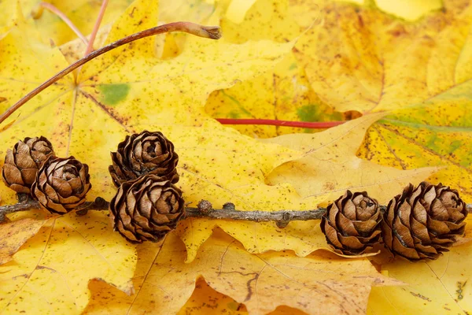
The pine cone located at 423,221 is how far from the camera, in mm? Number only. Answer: 248
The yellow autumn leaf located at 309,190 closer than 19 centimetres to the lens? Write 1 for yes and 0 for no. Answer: 0
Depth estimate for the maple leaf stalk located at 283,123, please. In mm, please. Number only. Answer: 311
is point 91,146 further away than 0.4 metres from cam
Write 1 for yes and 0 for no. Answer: 0
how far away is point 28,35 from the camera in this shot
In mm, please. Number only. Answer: 299
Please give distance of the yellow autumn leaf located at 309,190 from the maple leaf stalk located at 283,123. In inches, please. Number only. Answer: 1.7
